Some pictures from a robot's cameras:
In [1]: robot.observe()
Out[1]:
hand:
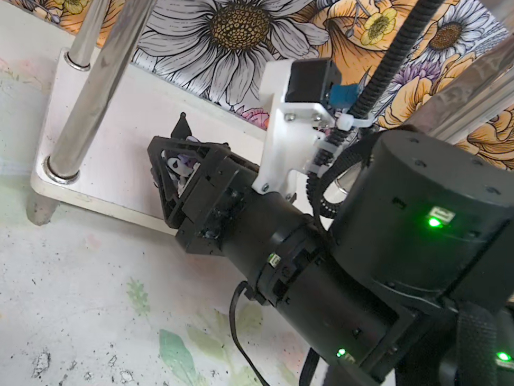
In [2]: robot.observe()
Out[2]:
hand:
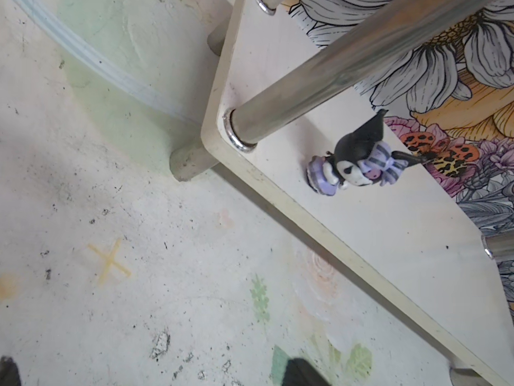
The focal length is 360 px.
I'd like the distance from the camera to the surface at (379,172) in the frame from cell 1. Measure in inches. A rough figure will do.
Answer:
Around 7in.
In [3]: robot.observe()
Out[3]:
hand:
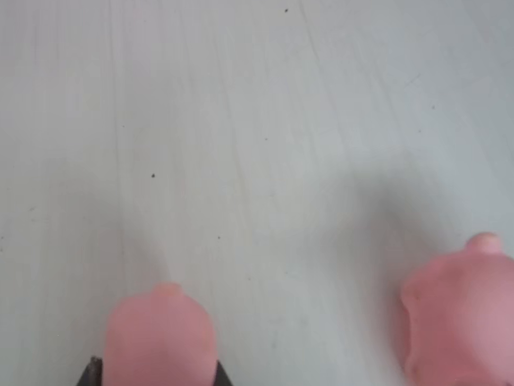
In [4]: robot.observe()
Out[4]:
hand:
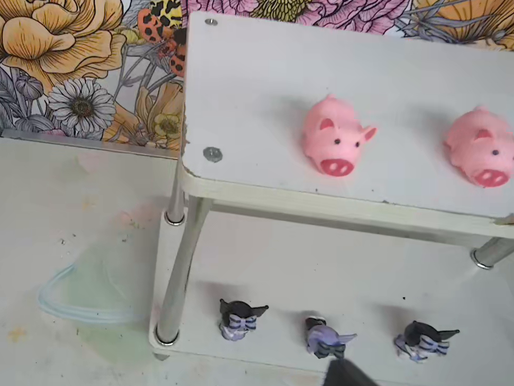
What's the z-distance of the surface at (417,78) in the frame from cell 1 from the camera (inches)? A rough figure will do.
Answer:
Around 33in.
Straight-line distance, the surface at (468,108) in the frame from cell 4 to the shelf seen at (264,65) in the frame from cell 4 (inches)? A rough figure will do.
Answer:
Around 6in.
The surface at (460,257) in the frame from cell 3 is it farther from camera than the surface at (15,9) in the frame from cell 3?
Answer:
No.
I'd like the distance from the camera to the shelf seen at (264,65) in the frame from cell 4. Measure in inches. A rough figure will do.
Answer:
Around 12in.
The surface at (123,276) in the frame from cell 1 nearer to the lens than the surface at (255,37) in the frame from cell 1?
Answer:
Yes.
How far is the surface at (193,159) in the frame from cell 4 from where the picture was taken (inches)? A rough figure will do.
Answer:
Around 8in.
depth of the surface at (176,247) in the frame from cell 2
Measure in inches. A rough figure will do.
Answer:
Around 10in.
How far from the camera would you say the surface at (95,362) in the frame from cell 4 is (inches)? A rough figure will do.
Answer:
Around 17in.
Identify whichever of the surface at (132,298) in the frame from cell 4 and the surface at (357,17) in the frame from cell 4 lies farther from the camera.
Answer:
The surface at (357,17) in the frame from cell 4.
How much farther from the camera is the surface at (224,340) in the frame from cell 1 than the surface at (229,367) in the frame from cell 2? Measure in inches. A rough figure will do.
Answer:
5in.
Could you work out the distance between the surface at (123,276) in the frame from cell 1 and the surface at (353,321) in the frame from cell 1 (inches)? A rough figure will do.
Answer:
Around 8in.
